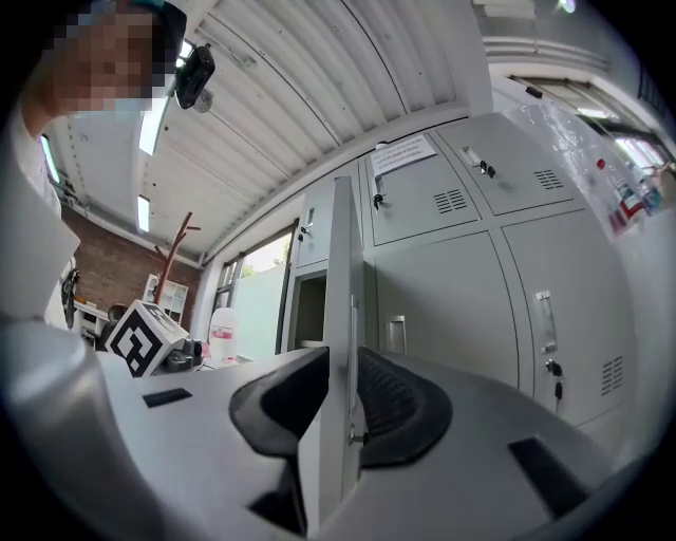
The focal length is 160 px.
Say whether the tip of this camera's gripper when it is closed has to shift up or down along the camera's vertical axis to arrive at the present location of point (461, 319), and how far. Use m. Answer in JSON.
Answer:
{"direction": "down", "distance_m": 0.039}

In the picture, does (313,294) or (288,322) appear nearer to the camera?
(288,322)

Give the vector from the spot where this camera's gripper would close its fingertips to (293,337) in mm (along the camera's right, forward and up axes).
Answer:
(-140, 367, -166)

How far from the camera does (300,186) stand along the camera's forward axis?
5.559ft

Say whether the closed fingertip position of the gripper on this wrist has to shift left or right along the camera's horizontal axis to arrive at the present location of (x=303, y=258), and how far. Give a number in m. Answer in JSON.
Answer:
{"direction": "left", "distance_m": 0.118}

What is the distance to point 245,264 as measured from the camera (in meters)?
2.764

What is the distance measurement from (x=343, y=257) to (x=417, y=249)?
0.866 feet

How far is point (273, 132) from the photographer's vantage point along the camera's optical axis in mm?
1256

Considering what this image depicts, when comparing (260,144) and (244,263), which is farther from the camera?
(244,263)

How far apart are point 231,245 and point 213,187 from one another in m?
1.177

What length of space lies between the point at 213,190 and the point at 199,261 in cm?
269.6

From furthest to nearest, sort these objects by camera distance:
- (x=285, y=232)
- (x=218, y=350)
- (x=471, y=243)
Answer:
(x=285, y=232) > (x=218, y=350) > (x=471, y=243)

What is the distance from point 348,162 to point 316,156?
41.2cm

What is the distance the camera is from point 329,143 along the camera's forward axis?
1411 millimetres

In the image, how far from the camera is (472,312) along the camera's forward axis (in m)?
0.231

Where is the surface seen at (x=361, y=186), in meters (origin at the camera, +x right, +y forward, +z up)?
(0.077, 0.513, 0.285)

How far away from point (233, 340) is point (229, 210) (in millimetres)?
2089

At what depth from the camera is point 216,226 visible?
2565 mm

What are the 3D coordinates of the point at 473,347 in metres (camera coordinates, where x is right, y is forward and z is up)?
(0.231, 0.210, -0.135)

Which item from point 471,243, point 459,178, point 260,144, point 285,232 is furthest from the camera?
point 285,232

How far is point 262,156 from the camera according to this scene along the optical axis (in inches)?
58.68

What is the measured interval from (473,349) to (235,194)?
274.5cm

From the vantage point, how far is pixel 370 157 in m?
0.550

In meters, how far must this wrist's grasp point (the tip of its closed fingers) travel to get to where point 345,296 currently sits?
0.038

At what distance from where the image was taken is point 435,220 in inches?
12.96

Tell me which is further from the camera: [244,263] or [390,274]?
[244,263]

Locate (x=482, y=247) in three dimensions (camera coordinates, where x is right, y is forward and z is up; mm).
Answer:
(283, 253, 42)
